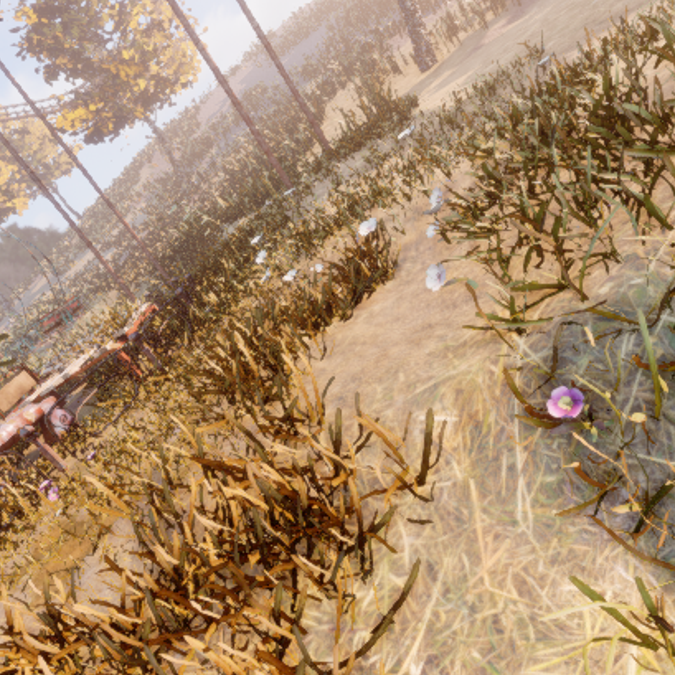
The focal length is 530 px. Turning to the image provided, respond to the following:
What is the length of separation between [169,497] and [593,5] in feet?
37.9

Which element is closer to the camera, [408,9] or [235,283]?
[235,283]

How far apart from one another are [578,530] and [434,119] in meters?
10.3

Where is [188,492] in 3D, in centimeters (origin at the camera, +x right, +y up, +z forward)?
(-106, -112, 368)

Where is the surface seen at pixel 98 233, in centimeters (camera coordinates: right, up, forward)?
(-2438, 1038, 5371)

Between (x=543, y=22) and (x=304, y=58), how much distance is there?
3703 cm

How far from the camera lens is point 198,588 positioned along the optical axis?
2.72 metres

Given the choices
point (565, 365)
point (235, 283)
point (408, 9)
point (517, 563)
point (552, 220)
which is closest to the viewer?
point (517, 563)

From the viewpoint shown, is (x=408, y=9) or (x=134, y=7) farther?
(x=134, y=7)

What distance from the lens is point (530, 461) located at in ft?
7.63

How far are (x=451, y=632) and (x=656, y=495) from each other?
91 centimetres

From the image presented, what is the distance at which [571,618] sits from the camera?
1.80 metres

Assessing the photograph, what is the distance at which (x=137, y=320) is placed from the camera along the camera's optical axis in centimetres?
958

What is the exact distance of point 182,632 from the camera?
2.39m

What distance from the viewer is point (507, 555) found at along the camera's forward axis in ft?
7.07

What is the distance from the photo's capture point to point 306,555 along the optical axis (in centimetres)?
257

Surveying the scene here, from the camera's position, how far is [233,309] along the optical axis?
28.1ft

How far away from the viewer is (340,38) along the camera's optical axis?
138 feet

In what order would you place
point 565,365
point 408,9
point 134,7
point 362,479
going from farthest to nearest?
point 134,7 > point 408,9 > point 362,479 > point 565,365

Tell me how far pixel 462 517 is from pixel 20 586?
3617 millimetres

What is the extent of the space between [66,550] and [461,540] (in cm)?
332

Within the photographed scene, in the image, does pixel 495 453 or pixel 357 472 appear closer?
pixel 495 453

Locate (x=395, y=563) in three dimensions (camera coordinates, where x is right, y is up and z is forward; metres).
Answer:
(0.27, -1.05, 2.39)
